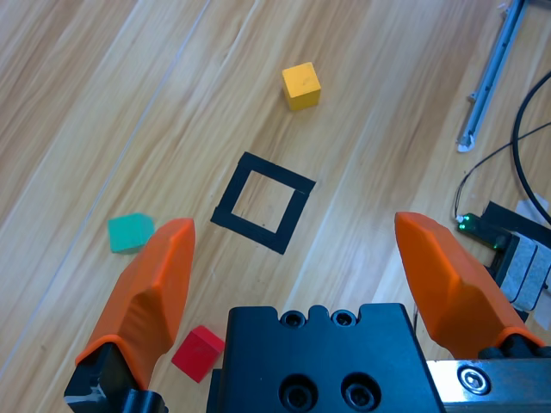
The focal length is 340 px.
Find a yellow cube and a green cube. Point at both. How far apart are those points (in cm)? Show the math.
Yellow cube: at (301, 83), depth ≈ 41.9 cm
Green cube: at (131, 231), depth ≈ 39.7 cm
Difference across the image ≈ 27.2 cm
Depth difference = 41.9 - 39.7 = 2.2 cm
Straight-line distance = √(difference across the image² + depth difference²) = √(27.2² + 2.2²) = 27.3 cm
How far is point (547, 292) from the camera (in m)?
0.386
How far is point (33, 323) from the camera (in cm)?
42.7
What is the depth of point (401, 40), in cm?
46.4
